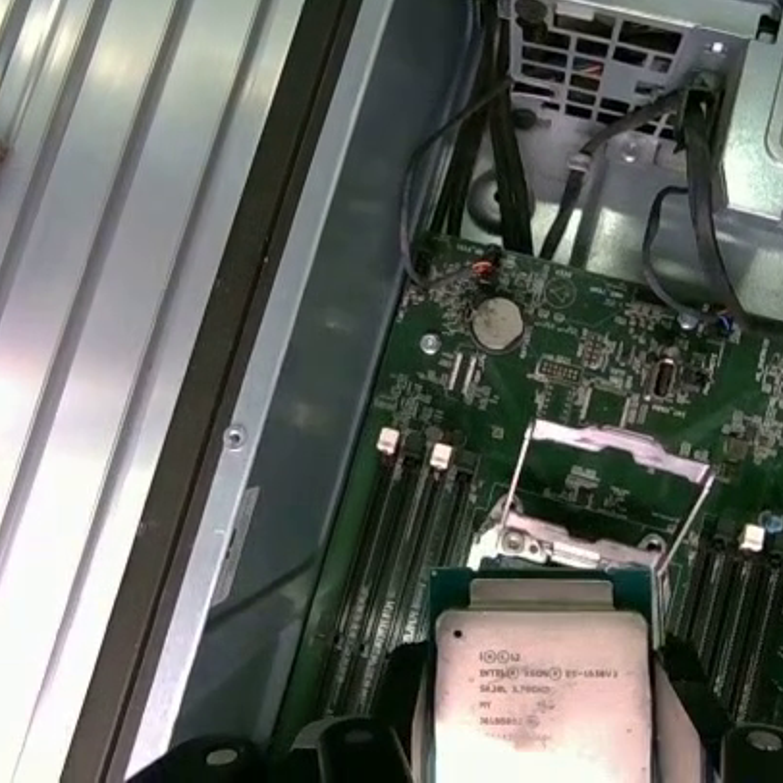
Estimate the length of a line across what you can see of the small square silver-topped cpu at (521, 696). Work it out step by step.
Real size: about 4.2 cm
Opposite edges: (436, 696), (650, 696)
Apparent size = 650 - 436 = 214 px
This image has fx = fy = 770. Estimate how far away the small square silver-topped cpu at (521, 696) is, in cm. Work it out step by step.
Depth = focal length * real size / apparent size = 770 * 4.2 / 214 = 15.1 cm
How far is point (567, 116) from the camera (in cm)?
31.6
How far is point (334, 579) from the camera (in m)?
0.289
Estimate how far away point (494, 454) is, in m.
0.293
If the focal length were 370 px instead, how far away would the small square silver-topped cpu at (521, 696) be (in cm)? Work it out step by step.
Depth = focal length * real size / apparent size = 370 * 4.2 / 214 = 7.3 cm
